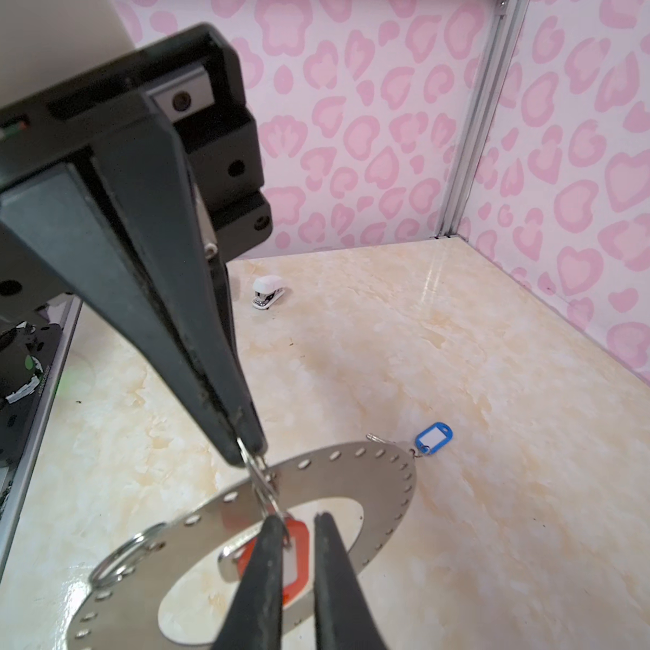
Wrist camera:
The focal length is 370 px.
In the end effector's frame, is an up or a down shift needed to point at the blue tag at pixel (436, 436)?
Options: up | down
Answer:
down
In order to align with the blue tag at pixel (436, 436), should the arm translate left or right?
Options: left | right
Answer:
right
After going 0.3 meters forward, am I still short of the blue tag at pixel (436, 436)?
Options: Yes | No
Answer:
No
